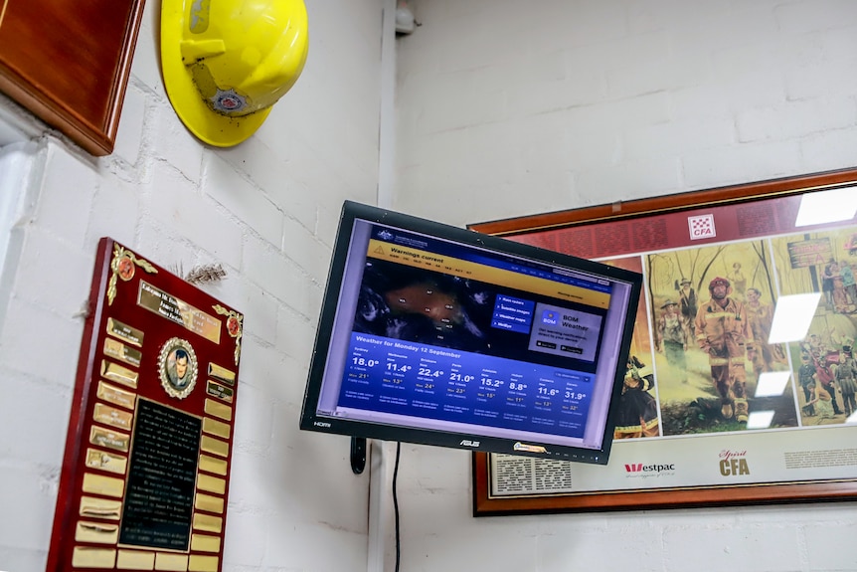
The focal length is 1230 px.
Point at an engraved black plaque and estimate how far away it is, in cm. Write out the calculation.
Position in the image: (161, 478)
Edge pixels: (153, 546), (167, 407)
Apparent span = sqrt((167 - 153)^2 + (546 - 407)^2) = 140 px
Physical span ≈ 21.0 cm
Distance = focal length * physical span / apparent span = 1230 * 21.0 / 140 = 184.5 cm
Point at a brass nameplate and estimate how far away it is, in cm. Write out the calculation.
Position in the image: (179, 311)
Edge pixels: (139, 290), (219, 333)
Apparent span = sqrt((219 - 139)^2 + (333 - 290)^2) = 91 px
Physical span ≈ 14.2 cm
Distance = focal length * physical span / apparent span = 1230 * 14.2 / 91 = 191.9 cm
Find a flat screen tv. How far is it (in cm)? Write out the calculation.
Position in the image: (467, 341)
Edge pixels: (321, 314), (625, 368)
Apparent span = sqrt((625 - 321)^2 + (368 - 314)^2) = 309 px
Physical span ≈ 54.9 cm
Distance = focal length * physical span / apparent span = 1230 * 54.9 / 309 = 218.5 cm
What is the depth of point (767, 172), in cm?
254.9
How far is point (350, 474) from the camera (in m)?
2.474
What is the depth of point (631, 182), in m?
2.641
